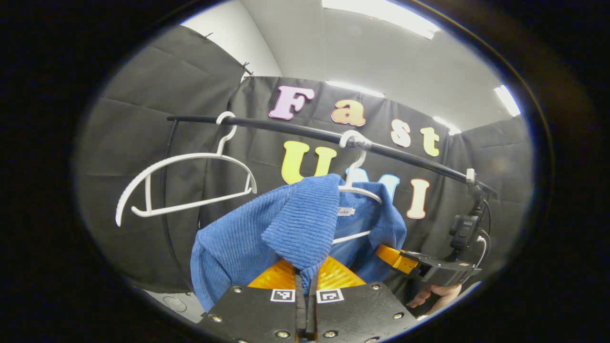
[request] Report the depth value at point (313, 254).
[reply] 0.109 m.
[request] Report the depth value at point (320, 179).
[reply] 0.187 m.
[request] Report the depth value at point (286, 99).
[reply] 1.004 m.
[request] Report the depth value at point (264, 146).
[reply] 0.955 m.
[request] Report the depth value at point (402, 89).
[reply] 1.973 m.
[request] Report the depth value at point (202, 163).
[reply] 0.844 m.
